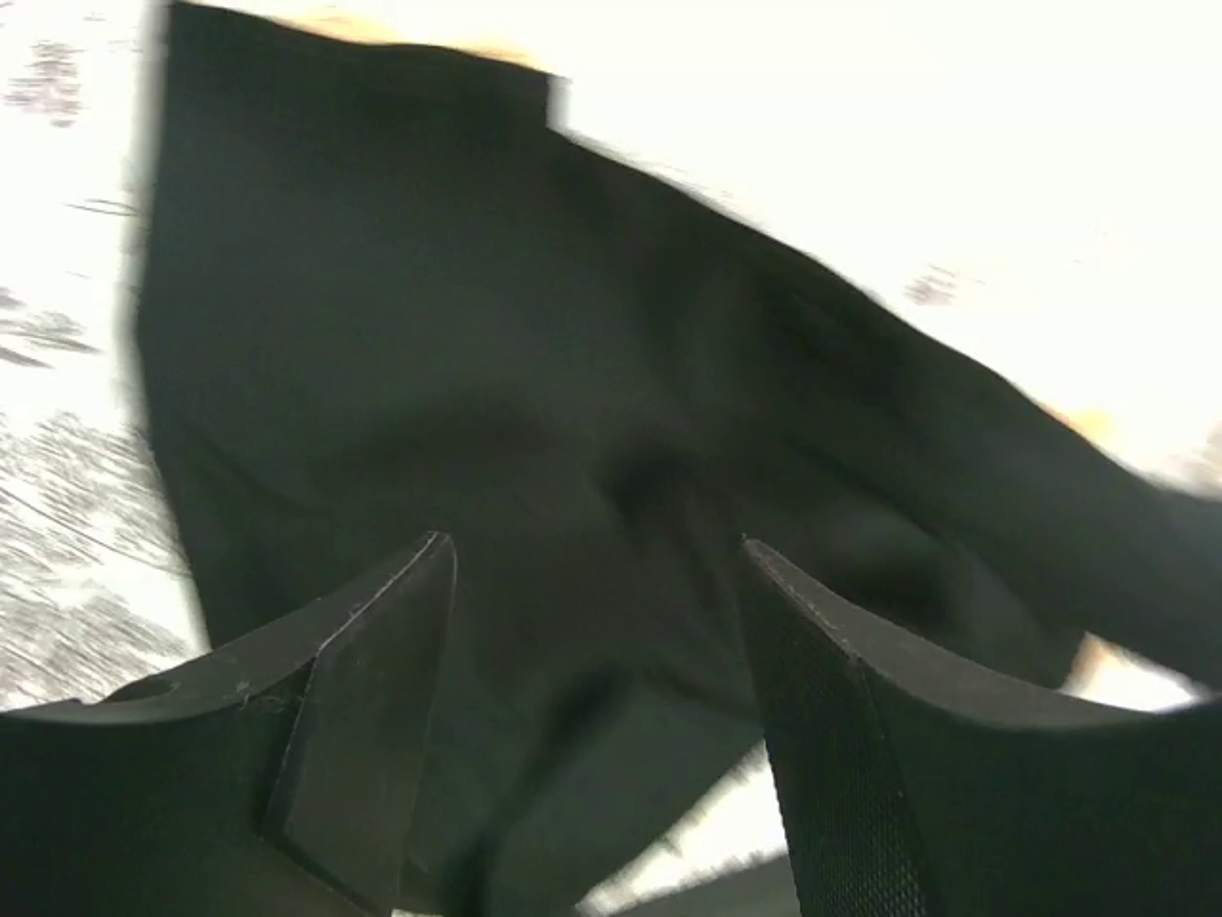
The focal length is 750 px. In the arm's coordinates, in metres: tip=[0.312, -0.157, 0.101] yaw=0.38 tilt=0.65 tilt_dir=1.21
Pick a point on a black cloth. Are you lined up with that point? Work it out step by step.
Black cloth: pixel (422, 316)
Where the gripper would land if it went straight down: (465, 427)
Offset right in the picture ≈ -0.009 m
Offset up in the picture ≈ 0.032 m
Picture right, in the arm's axes = (cos(yaw), sin(yaw)) = (cos(0.38), sin(0.38)) = (0.929, 0.371)
Picture up, in the arm's axes = (-sin(yaw), cos(yaw)) = (-0.371, 0.929)
Move = offset right * picture right + offset up * picture up = -0.009 * (0.929, 0.371) + 0.032 * (-0.371, 0.929) = (-0.020, 0.026) m
Goal = tip + move = (0.312, -0.157) + (-0.020, 0.026) = (0.292, -0.131) m
Distance to move = sqrt((-0.020)^2 + 0.026^2) = 0.033 m
Lined up (within 0.02 m)? 0.033 >= 0.02, so no
